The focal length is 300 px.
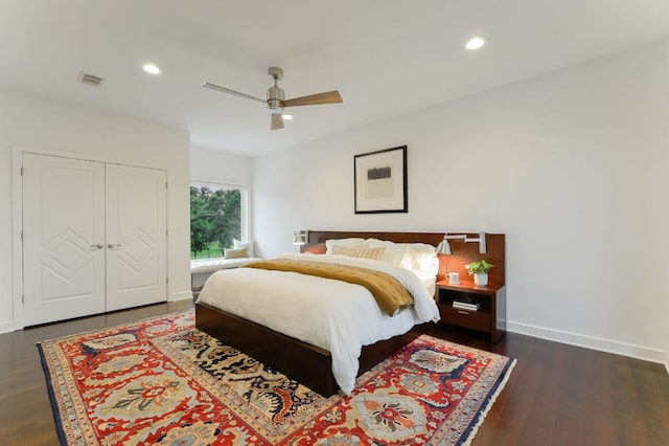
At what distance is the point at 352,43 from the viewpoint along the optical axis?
2521 millimetres

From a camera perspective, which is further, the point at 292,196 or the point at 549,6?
the point at 292,196

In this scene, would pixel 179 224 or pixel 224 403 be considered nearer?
pixel 224 403

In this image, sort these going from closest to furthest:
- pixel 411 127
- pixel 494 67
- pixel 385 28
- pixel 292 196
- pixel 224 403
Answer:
pixel 224 403, pixel 385 28, pixel 494 67, pixel 411 127, pixel 292 196

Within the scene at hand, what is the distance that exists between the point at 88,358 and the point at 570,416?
368cm

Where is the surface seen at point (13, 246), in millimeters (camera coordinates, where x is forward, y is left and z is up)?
(3400, 3642, -266)

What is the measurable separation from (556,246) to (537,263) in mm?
242

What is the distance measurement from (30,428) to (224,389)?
3.45 feet

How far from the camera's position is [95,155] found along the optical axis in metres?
3.95

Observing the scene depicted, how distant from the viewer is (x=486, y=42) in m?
2.51

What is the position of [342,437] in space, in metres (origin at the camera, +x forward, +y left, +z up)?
(1.66, -0.04, -1.18)

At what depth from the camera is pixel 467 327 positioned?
124 inches

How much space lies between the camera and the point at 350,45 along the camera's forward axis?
2.55 m

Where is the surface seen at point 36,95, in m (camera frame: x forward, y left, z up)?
(3.53, 3.51, 1.49)

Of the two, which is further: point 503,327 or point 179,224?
point 179,224

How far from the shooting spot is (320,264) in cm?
326

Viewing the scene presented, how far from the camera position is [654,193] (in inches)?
100

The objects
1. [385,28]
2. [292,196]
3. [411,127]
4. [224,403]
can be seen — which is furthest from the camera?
[292,196]

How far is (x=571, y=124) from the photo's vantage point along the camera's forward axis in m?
2.92

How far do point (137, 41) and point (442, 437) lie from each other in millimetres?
3583

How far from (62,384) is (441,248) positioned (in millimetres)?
3561

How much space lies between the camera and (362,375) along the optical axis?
2.32 metres

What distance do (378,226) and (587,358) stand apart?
264 centimetres
